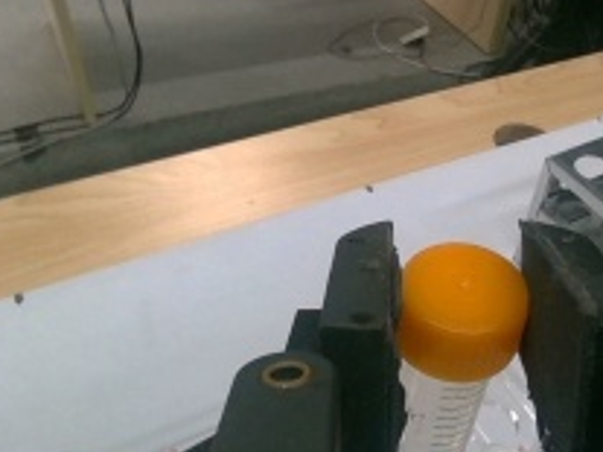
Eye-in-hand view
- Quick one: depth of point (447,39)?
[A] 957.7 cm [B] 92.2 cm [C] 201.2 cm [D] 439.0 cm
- [C]
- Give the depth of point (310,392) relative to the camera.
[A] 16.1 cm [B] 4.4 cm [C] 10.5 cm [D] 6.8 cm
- [D]
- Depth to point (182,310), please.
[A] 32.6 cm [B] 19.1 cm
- [A]
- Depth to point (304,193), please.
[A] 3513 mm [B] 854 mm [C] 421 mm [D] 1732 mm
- [C]
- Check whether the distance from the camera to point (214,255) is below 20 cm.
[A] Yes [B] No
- [B]
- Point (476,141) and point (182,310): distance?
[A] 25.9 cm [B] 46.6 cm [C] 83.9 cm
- [A]
